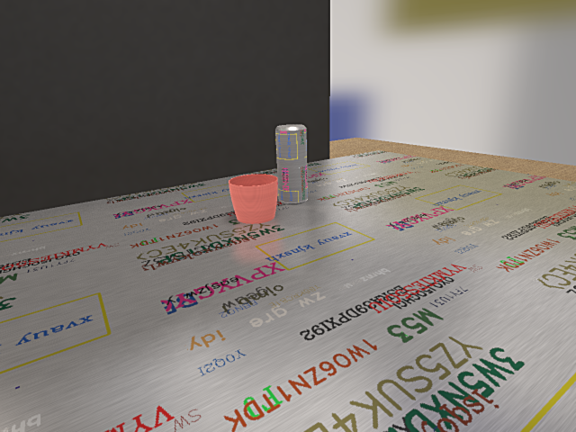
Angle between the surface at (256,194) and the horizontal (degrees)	86°
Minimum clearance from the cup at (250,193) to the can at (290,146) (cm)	3.4 centimeters
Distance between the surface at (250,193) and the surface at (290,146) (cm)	12.0 centimeters
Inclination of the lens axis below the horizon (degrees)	20°
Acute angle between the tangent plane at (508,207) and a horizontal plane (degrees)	0°
